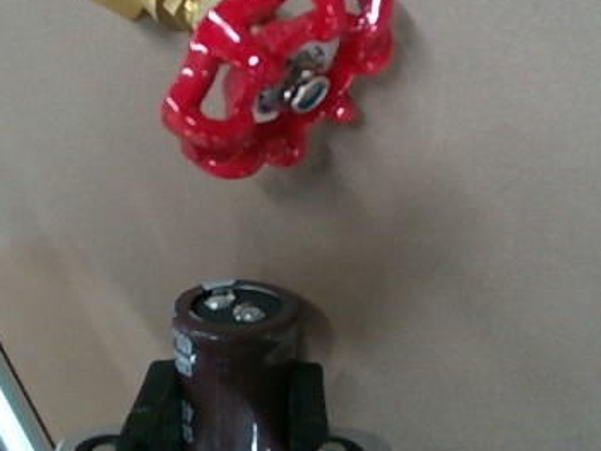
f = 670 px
The camera sees the dark brown capacitor located at <237, 330> at a depth of 0.145 metres.
From where the picture was taken, the red handwheel located at <237, 45> is about 0.107 metres away.
Pixel <430, 223> lies at roughly 0.155 metres from the camera.
From the viewpoint of this photo, pixel <357, 211> is 0.159 metres away.
For pixel <420, 220> versus pixel <95, 398>, closer to the camera is pixel <420, 220>.
The camera is separated from pixel <430, 144> by 0.150 metres.
